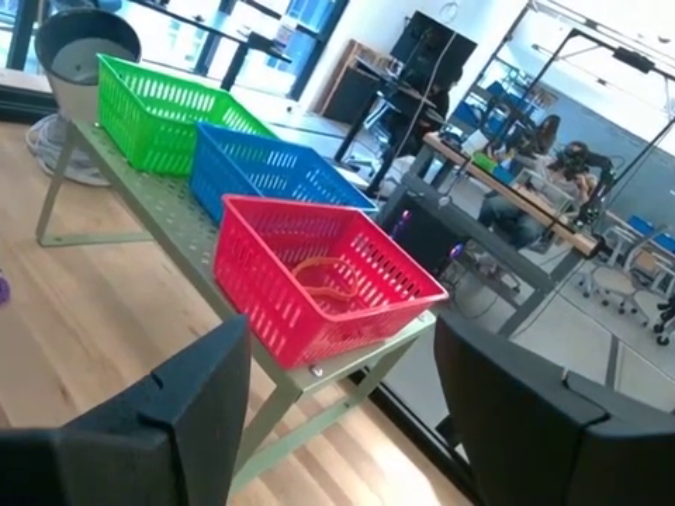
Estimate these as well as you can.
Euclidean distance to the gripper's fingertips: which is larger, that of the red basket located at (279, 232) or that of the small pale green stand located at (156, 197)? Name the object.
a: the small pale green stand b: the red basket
a: the small pale green stand
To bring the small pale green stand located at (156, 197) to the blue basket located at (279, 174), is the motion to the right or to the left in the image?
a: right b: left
a: right
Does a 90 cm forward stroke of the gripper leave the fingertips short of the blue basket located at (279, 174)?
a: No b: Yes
a: No
